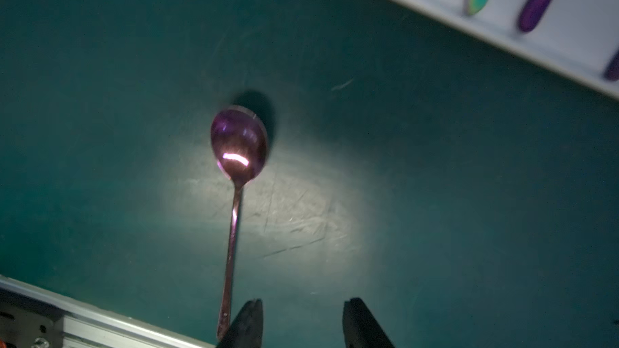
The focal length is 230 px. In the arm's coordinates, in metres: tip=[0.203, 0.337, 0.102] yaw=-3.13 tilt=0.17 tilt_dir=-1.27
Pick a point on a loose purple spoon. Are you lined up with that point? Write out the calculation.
Loose purple spoon: pixel (239, 145)
Where the gripper would land: (303, 224)
Error right in the picture ≈ -0.042 m
Error up in the picture ≈ 0.060 m
Picture right, in the arm's axes = (cos(yaw), sin(yaw)) = (cos(-3.13), sin(-3.13)) = (-1.000, -0.012)
Picture up, in the arm's axes = (-sin(yaw), cos(yaw)) = (0.012, -1.000)
Move = error right · picture right + error up · picture up = -0.042 · (-1.000, -0.012) + 0.060 · (0.012, -1.000) = (0.043, -0.059) m
Goal = tip + move = (0.203, 0.337) + (0.043, -0.059) = (0.246, 0.278) m
Length of the move = √(0.043² + (-0.059)²) = 0.073 m
Lined up (within 0.02 m)? 0.073 ≥ 0.02, so no
